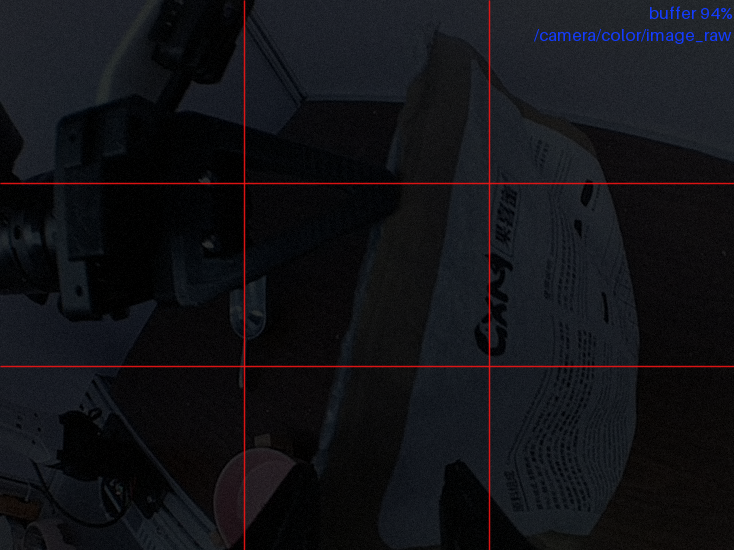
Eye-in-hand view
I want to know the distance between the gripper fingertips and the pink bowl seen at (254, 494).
36.2 cm from the fingertips.
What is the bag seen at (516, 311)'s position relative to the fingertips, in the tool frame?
5.5 cm right, 1.5 cm up and 6.5 cm forward to get there.
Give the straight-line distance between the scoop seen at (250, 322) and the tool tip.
42.1 cm away.
